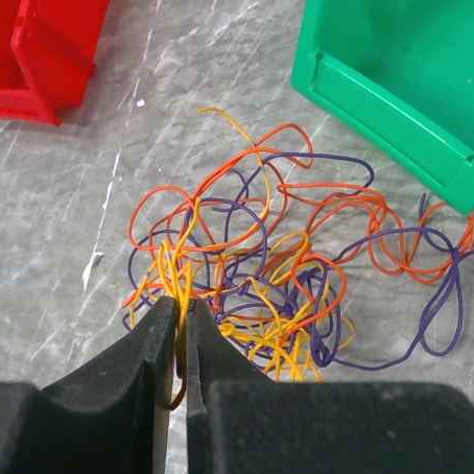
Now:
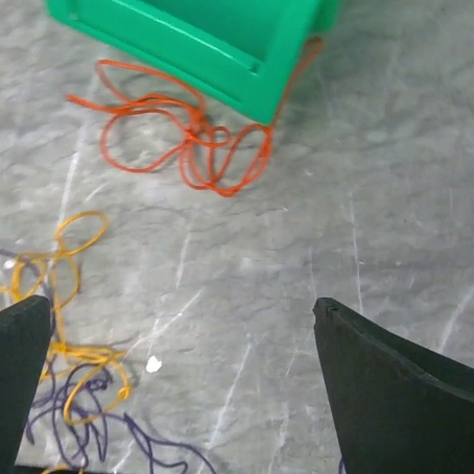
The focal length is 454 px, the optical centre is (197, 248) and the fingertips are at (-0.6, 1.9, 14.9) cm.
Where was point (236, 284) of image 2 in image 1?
[385, 361]
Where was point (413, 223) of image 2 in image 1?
out of view
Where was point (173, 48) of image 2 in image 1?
[393, 127]
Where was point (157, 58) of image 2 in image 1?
[374, 134]
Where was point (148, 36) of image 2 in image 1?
[373, 113]
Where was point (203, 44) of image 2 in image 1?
[423, 129]
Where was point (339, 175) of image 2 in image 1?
out of view
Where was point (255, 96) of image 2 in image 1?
[462, 184]
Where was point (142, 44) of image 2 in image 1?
[365, 119]
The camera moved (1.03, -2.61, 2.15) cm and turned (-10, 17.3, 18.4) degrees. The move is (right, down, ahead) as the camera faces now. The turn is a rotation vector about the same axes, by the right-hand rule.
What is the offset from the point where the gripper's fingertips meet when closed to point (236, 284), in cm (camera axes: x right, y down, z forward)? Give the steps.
In image 1: (385, 361)
Lens distortion: small
Corrected for the turn = (385, 361) rotated by (10, -17.3, -18.4) degrees = (249, 237)
Disparity in y = 237 − 284 = -47 px
Pixels from centre = 237 − 248 = -11 px
Depth = (focal length × move down − pixels from centre × move ahead) / disparity = (454 × (-2.61) − (-11) × 2.15) / (-47) = (-1184.94 − (-23.65)) / (-47) = -1161.29 / (-47) = 24.7 cm
Right of the camera = (x − centre x) × depth / focal length = (236 − 197) × 24.7 / 454 = 2.1 cm
Down from the camera = (y − centre y) × depth / focal length = (284 − 248) × 24.7 / 454 = 2.0 cm
From the fingertips = (right, down, depth) − fingertips = (2.1, 2.0, 24.7) − (-0.6, 1.9, 14.9) = (2.7, 0.1, 9.8) cm
Would closing now pinch that exact spot? no
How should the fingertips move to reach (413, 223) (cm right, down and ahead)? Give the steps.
In image 1: out of view, so can't triangulate
Estimated depth ≈ 22.3 cm
Right of the camera = (x − centre x) × depth / focal length = (413 − 197) × 22.3 / 454 = 10.6 cm
Down from the camera = (y − centre y) × depth / focal length = (223 − 248) × 22.3 / 454 = -1.2 cm
From the fingertips = (right, down, depth) − fingertips = (10.6, -1.2, 22.3) − (-0.6, 1.9, 14.9) = (11.2, -3.1, 7.4) cm
Would closing now pinch that exact spot? no
